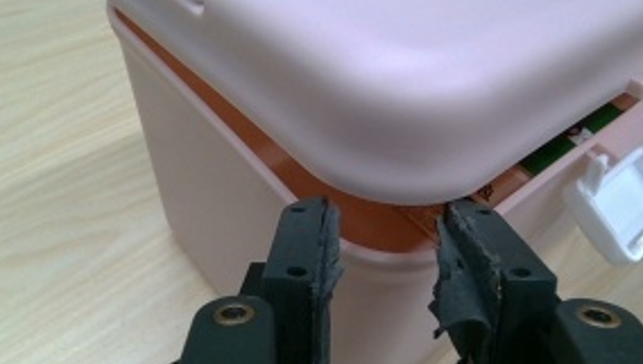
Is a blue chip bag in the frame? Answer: No
